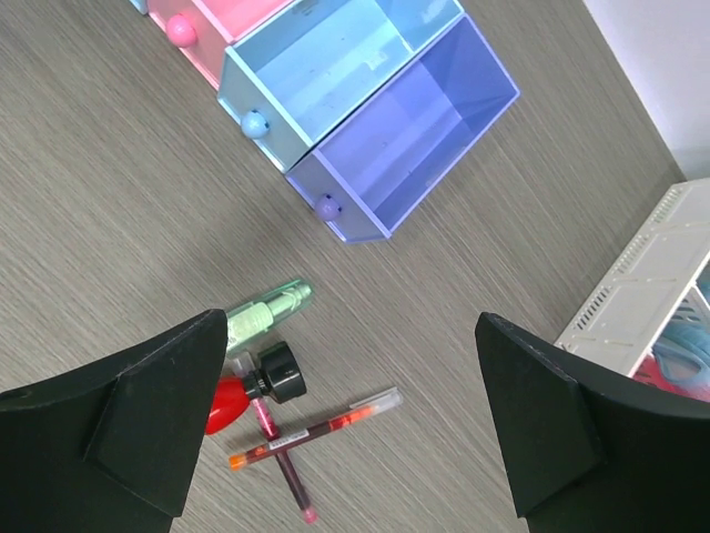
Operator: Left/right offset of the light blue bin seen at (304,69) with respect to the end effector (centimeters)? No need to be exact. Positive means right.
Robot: -4
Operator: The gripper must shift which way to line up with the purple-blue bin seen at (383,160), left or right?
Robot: right
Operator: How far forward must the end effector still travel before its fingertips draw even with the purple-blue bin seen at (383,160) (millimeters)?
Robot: 220
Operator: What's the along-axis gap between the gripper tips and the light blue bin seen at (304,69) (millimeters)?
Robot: 257
